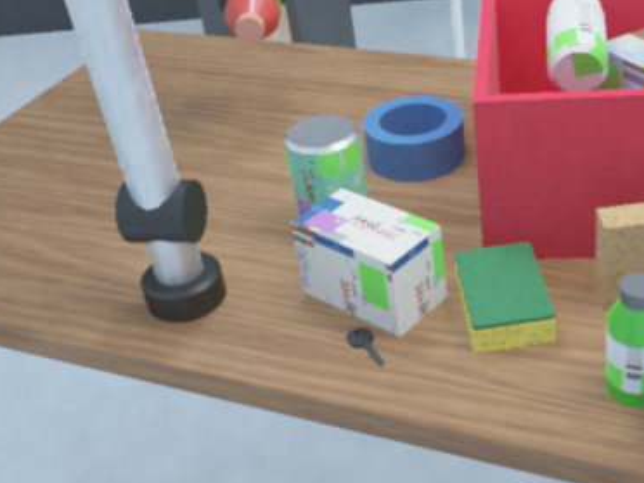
Looking through the camera, the bottle near (637, 341) is about 72.2 cm away.
From where the picture was taken, the can near (324, 160) is about 95.1 cm away.
In camera coordinates, the spot at (613, 248) has a depth of 82.0 cm.
Between the spot at (371, 286) and the can near (324, 160), the distance is 14.9 cm.
